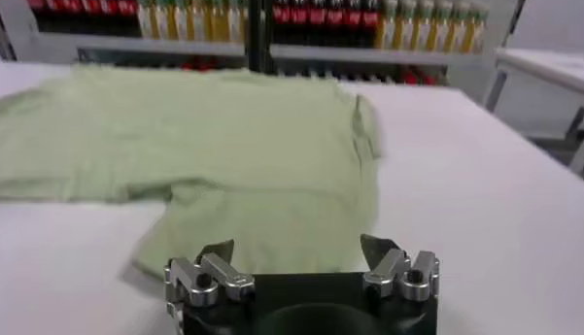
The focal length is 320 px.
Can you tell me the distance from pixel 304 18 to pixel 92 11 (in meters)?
0.816

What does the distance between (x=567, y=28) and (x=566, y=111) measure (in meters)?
0.656

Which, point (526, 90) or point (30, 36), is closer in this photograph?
point (30, 36)

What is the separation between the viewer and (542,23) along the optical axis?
185.3 centimetres

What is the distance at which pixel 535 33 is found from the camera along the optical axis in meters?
1.882

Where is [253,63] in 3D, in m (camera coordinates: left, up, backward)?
(0.160, 0.426, -1.335)

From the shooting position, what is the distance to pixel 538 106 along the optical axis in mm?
2229

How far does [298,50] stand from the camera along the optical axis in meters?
1.290

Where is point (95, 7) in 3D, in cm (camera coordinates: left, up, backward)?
(75.9, 61.9, -125.0)

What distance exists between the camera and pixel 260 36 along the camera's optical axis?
1256 mm

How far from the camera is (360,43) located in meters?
1.316

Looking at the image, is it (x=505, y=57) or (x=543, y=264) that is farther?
(x=505, y=57)

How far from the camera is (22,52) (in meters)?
1.346

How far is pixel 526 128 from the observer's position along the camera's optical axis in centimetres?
231.4

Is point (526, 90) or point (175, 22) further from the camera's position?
point (526, 90)

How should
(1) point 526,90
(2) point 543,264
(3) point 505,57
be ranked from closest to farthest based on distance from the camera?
1. (2) point 543,264
2. (3) point 505,57
3. (1) point 526,90

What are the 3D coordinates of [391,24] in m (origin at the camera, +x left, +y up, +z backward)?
(-0.387, 0.557, -1.267)

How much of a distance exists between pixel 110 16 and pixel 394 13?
1111 millimetres

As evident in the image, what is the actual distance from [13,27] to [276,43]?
105.4cm

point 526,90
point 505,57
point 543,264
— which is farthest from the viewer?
point 526,90

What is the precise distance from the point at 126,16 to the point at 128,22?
0.072 feet

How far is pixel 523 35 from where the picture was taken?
1.890 meters

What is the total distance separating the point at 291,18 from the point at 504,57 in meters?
0.807
